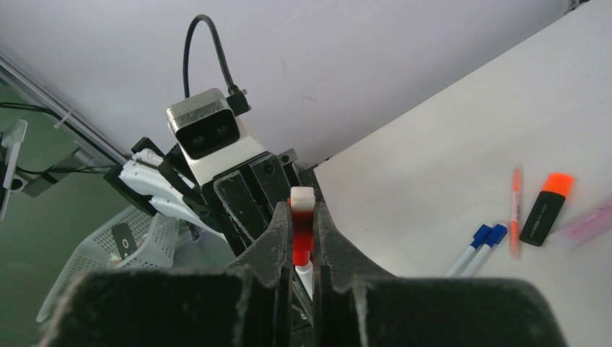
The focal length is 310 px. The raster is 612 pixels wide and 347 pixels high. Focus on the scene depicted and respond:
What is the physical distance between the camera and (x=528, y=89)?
21.19 inches

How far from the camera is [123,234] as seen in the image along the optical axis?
0.72m

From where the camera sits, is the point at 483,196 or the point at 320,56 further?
the point at 320,56

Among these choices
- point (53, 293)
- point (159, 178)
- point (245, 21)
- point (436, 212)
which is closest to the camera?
point (159, 178)

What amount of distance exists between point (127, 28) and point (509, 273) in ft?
2.29

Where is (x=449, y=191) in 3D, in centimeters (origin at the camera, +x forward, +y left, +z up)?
(48.7, -22.1, -2.7)

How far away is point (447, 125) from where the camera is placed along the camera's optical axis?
58.4 centimetres

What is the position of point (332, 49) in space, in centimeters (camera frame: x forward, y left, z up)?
(63.7, -4.9, 25.4)

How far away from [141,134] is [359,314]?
0.74m

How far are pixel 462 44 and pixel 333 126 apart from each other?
33.4cm

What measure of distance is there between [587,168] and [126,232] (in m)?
0.85

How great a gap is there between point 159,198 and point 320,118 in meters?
0.38

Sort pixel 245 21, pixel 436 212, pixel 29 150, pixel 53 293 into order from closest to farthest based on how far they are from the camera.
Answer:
pixel 436 212
pixel 245 21
pixel 29 150
pixel 53 293

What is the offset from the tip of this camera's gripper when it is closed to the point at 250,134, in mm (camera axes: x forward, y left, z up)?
(95, 44, 47)

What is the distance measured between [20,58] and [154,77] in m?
0.21

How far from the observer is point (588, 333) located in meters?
0.30

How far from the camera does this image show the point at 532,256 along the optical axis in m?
0.37

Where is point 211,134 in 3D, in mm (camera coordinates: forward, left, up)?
(225, 70, 28)

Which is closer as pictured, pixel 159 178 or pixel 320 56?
pixel 159 178

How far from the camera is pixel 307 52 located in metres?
0.63

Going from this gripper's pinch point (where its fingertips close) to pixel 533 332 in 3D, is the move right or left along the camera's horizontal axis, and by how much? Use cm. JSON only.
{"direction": "right", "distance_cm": 2.4}

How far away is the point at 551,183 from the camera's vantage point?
401 mm

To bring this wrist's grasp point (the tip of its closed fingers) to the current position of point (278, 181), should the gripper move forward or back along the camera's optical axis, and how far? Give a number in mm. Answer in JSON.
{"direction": "forward", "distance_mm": 78}

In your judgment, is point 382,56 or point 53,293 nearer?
point 382,56

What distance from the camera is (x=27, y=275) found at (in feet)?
3.50

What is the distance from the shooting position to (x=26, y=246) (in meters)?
1.01

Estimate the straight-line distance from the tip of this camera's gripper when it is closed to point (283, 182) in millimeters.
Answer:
81
